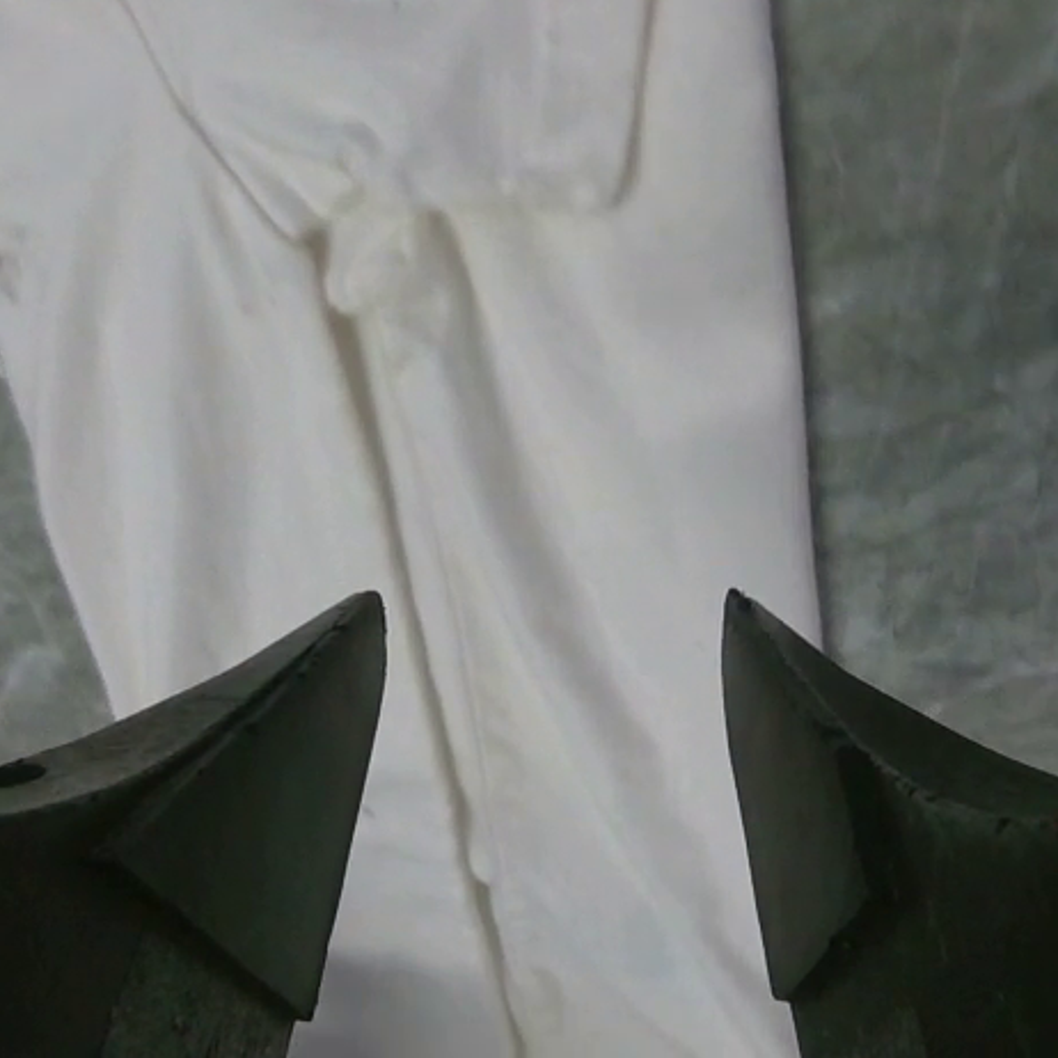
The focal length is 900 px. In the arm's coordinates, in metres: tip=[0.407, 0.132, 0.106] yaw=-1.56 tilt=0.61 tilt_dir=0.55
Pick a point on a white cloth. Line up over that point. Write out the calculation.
White cloth: pixel (397, 298)
Going straight down, the gripper lands at: (681, 462)
Offset right in the picture ~ -0.077 m
Offset up in the picture ~ 0.038 m
Picture right, in the arm's axes = (cos(yaw), sin(yaw)) = (cos(-1.56), sin(-1.56)) = (0.011, -1.000)
Picture up, in the arm's axes = (-sin(yaw), cos(yaw)) = (1.000, 0.011)
Move = offset right * picture right + offset up * picture up = -0.077 * (0.011, -1.000) + 0.038 * (1.000, 0.011) = (0.037, 0.077) m
New position = tip + move = (0.407, 0.132) + (0.037, 0.077) = (0.444, 0.209) m
Distance to move = sqrt(0.037**2 + 0.077**2) = 0.085 m
Lined up already (within 0.02 m)? 0.085 >= 0.02, so no
